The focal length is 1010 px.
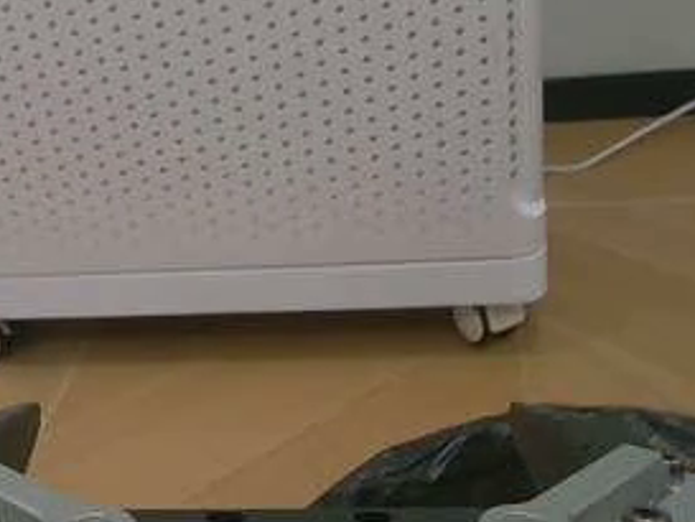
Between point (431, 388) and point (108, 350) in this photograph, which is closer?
point (431, 388)

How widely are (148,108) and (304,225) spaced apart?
6.18 inches

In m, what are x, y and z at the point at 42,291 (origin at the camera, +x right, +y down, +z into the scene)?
(-0.269, 0.028, 0.865)

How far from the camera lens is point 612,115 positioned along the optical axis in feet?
4.265

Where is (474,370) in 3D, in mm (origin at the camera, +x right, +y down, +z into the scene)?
(104, 90, 863)

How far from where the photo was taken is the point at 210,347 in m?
0.915

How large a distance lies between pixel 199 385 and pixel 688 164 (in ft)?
2.080

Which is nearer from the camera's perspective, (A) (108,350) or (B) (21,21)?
(B) (21,21)

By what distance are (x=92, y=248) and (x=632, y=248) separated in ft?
1.731

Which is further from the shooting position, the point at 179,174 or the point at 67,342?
the point at 67,342

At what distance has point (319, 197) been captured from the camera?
2.643ft

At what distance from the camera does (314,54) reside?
2.451ft

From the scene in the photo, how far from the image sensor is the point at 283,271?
841mm

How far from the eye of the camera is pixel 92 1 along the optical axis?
0.736 metres

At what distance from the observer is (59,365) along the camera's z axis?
0.909 metres

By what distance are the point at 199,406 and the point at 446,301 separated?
0.223 metres

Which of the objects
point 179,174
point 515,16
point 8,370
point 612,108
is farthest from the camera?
point 612,108

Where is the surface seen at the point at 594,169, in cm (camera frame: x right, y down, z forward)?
(28.1, -10.7, 118.8)

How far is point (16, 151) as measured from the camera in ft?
2.631

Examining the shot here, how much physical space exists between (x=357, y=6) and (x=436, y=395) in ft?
1.053

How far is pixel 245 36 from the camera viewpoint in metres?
0.743

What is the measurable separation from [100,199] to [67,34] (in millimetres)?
143

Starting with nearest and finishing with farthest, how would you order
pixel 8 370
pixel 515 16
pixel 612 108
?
pixel 515 16 < pixel 8 370 < pixel 612 108
